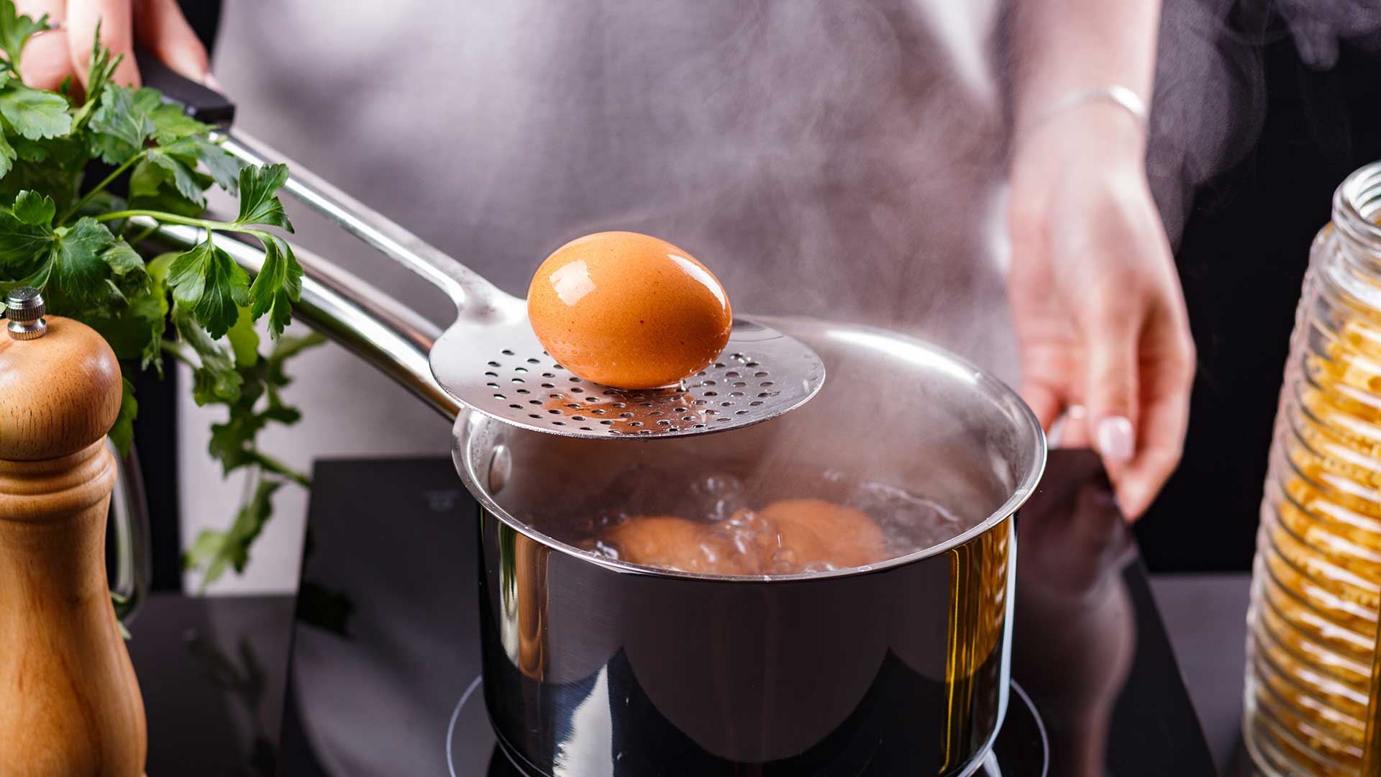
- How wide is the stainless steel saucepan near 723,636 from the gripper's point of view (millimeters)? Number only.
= 128
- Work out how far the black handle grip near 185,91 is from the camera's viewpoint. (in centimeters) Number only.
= 61.4
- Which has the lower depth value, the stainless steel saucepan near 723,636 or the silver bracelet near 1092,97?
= stainless steel saucepan
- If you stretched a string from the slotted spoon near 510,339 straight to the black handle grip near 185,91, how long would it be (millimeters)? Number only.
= 163
